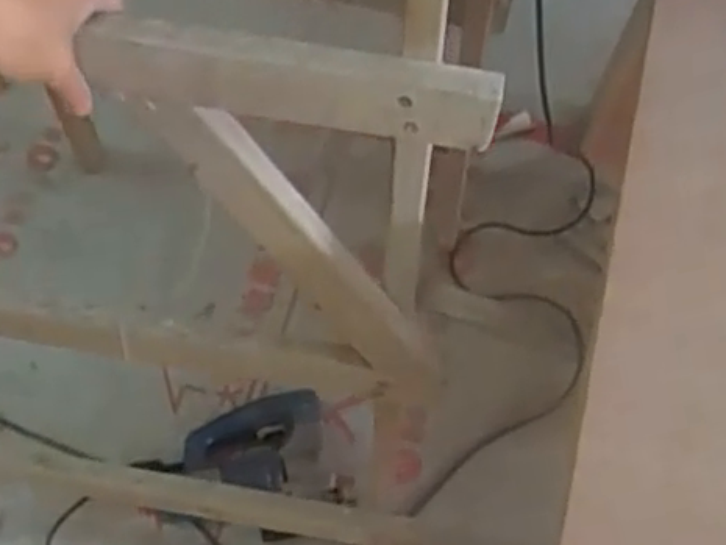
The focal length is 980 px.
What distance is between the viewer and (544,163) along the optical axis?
1.666 m

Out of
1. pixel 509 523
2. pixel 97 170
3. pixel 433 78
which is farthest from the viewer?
pixel 97 170

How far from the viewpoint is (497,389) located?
1.449 meters

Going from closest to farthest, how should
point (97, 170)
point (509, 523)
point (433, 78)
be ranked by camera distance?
point (433, 78) → point (509, 523) → point (97, 170)

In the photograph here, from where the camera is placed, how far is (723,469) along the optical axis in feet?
1.999

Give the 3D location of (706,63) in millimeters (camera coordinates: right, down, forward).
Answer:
(253, -152, 755)

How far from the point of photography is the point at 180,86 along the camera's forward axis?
0.632 metres

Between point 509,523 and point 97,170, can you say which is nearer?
point 509,523

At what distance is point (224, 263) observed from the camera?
146.8cm

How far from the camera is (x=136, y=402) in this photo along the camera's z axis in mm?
1400

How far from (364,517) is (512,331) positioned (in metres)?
0.509

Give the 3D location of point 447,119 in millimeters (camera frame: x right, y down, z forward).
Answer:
(51, -92, 614)

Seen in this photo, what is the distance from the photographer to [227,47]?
0.609 metres

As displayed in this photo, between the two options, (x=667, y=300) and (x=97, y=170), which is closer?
(x=667, y=300)

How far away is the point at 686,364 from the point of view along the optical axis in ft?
2.116

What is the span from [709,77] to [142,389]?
0.927 metres

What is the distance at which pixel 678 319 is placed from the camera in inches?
26.07

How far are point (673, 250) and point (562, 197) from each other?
969 millimetres

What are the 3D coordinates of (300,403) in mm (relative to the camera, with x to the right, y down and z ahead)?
(-88, 184, 1355)

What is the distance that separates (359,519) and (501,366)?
471mm

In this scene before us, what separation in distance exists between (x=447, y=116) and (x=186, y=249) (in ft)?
2.961

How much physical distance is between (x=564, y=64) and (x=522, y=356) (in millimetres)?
793

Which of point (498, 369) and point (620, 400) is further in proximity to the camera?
point (498, 369)
